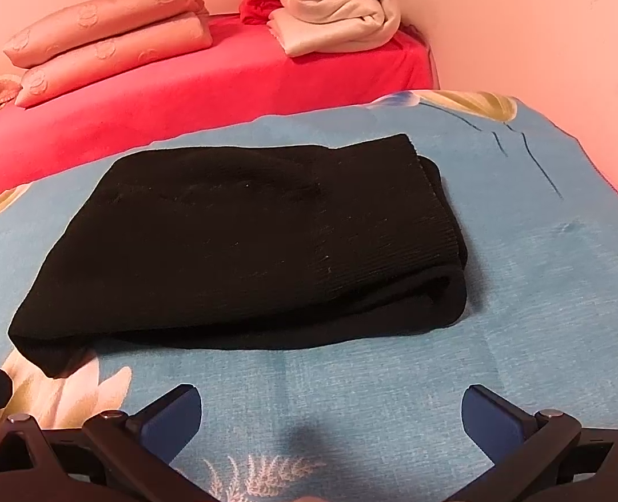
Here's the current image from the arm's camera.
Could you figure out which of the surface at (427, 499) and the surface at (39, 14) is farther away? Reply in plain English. The surface at (39, 14), it's more distant.
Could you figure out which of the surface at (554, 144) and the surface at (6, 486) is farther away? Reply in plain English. The surface at (554, 144), it's more distant.
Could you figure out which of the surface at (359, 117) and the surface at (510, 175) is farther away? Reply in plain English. The surface at (359, 117), it's more distant.
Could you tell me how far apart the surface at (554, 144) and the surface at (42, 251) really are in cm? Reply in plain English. My estimate is 50.7 cm.
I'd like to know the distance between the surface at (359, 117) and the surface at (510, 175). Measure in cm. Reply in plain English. Close to 17.6 cm.
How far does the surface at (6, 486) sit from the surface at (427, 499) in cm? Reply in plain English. My estimate is 16.6 cm.
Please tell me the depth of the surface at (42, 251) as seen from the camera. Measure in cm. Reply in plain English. 34.6 cm.
